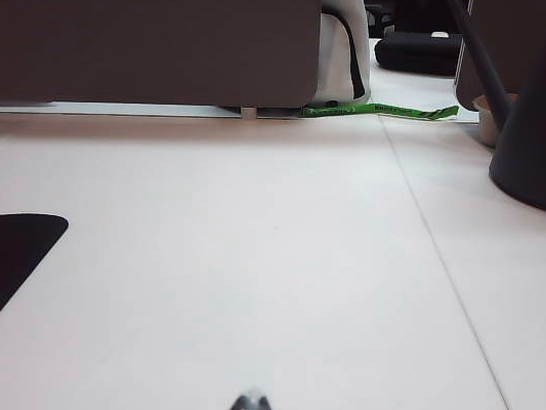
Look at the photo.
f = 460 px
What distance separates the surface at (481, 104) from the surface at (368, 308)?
I get 42.2 cm.

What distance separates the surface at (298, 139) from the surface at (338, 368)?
I get 40.2 cm.

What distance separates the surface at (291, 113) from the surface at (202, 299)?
I get 44.7 cm.

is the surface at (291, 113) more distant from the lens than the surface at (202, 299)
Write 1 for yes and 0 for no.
1

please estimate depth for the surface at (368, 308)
The surface at (368, 308) sits about 34.1 cm away.

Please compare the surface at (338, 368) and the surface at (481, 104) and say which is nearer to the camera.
the surface at (338, 368)

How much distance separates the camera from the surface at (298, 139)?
64.4 cm, roughly.

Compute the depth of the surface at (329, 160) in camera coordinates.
It's 58.0 cm away.

